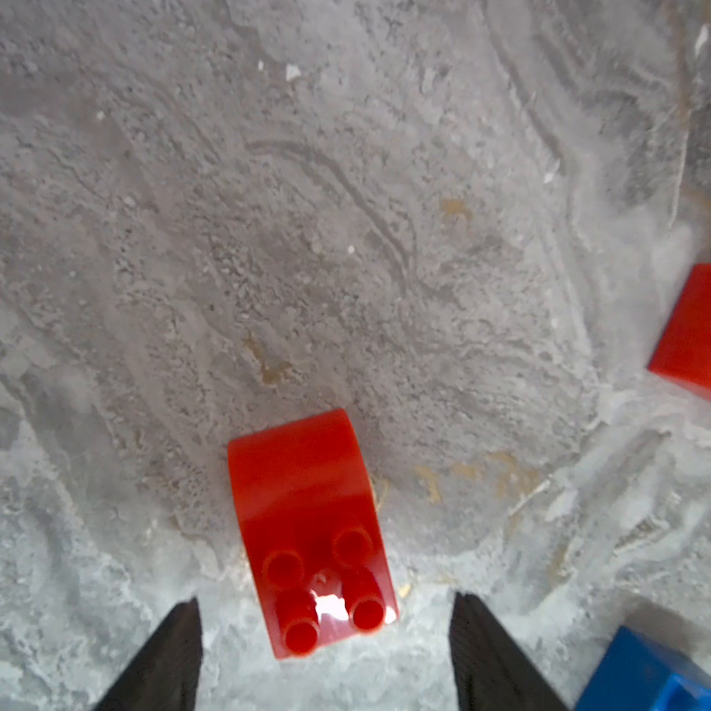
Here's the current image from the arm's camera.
Q1. What gripper opening do I need for the small red studded plastic brick @ (304, 499)? Roughly is fine.
A1. To fit around the small red studded plastic brick @ (304, 499), the fingers should spread 3 centimeters.

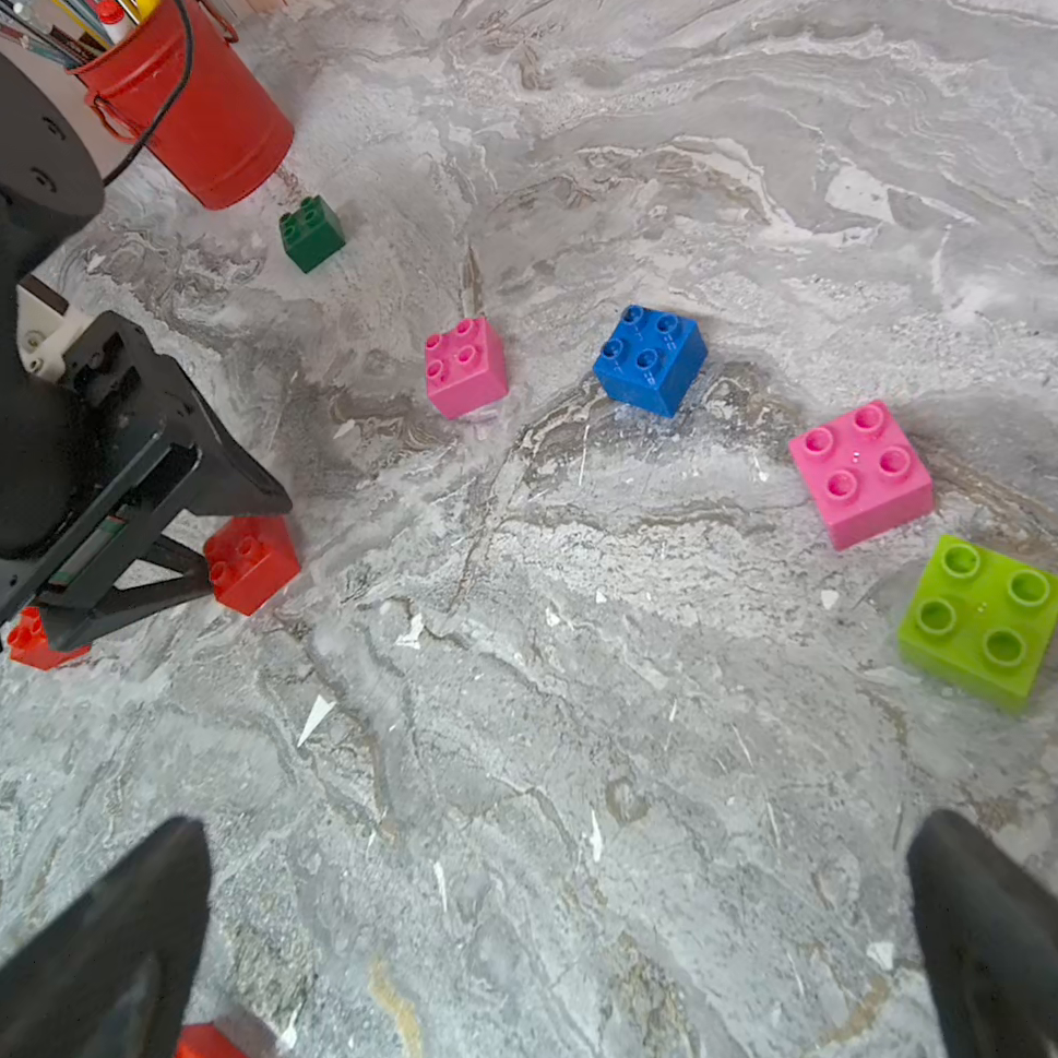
Q2. What gripper opening do I need for the smaller-looking pink brick @ (865, 474)? Roughly is fine.
A2. To fit around the smaller-looking pink brick @ (865, 474), the fingers should spread 3 centimeters.

